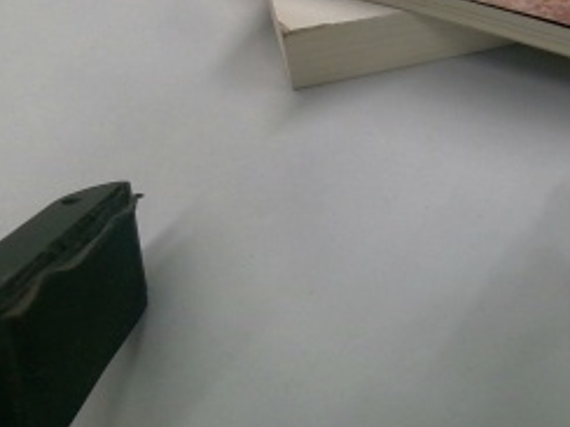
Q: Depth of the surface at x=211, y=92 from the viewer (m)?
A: 0.119m.
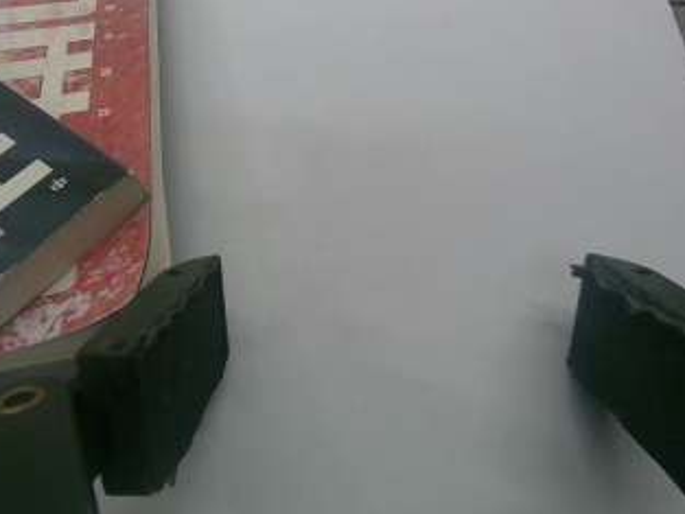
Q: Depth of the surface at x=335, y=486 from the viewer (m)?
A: 0.092m.
